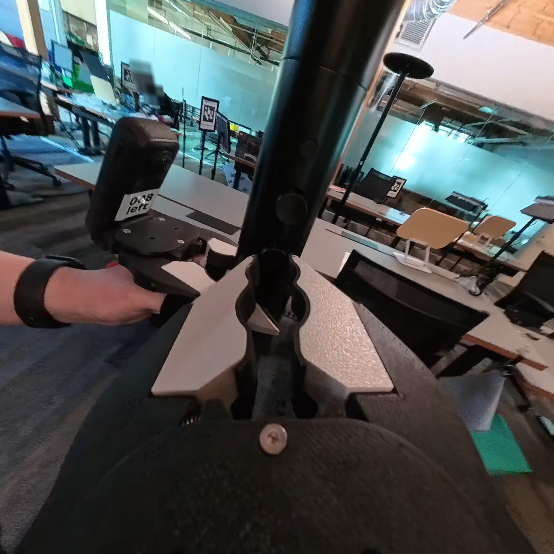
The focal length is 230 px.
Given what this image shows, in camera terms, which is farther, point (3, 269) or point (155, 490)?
point (3, 269)

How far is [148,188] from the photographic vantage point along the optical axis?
19.1 centimetres

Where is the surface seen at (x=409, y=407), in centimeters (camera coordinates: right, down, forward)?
(3.4, 3.3, 5.9)

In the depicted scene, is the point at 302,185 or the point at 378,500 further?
the point at 302,185

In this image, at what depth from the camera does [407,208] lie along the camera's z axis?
4.492 meters

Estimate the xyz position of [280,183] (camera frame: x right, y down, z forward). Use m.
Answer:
(0.002, -0.054, 0.134)

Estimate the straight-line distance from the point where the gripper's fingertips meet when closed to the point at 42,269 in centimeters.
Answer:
21.6

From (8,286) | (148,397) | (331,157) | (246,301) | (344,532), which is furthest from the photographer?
(8,286)

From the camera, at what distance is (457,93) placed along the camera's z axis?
11.625ft

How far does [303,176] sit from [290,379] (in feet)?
4.969

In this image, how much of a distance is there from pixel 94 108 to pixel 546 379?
4658 millimetres

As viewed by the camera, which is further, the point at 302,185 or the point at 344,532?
the point at 302,185

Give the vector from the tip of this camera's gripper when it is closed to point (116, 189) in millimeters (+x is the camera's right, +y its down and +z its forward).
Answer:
(-117, -51, 19)

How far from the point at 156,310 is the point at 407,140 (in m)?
5.054

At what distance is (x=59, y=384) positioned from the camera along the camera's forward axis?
108.6 cm

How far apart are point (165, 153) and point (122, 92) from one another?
3831 mm

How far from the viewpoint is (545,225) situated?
408.3 cm

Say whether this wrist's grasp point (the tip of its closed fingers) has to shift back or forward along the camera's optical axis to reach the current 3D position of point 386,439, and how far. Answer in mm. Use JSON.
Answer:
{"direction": "back", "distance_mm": 103}

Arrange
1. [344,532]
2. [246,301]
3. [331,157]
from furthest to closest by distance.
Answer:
[331,157]
[246,301]
[344,532]

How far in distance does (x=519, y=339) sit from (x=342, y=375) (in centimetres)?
154.7

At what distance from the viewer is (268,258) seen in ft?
0.495

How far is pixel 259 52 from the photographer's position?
396.5cm

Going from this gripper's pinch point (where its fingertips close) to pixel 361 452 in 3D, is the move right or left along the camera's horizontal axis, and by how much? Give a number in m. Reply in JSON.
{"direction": "right", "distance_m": 0.019}

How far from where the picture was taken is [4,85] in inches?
81.29

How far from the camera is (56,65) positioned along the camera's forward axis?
136.64 inches

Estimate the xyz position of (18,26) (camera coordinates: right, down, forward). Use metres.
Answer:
(-3.812, -3.698, 3.425)

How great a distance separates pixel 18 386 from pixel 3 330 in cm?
36.8
